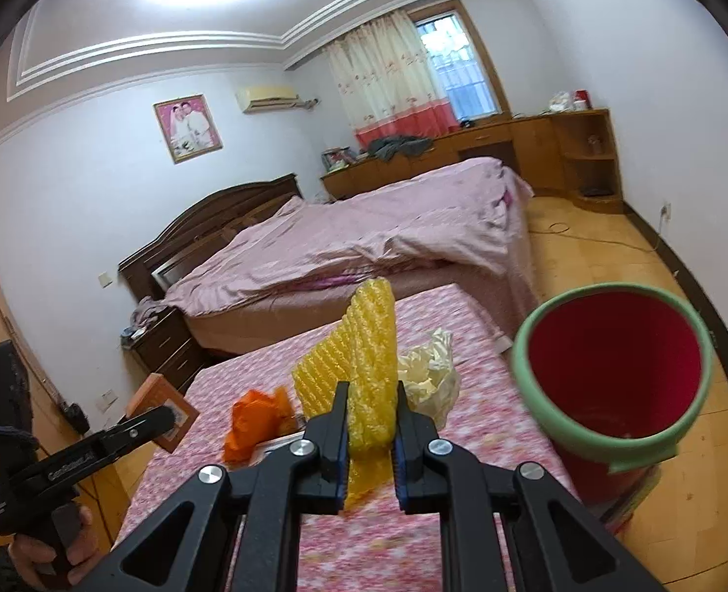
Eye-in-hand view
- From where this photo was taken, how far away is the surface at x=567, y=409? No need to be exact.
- 38 centimetres
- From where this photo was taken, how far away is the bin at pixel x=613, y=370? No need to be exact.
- 33 centimetres
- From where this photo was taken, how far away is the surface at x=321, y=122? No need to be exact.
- 350 centimetres
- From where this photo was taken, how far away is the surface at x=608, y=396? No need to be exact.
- 34 centimetres
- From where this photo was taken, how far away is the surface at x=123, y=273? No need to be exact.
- 162 centimetres
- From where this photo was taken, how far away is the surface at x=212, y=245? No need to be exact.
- 222 centimetres
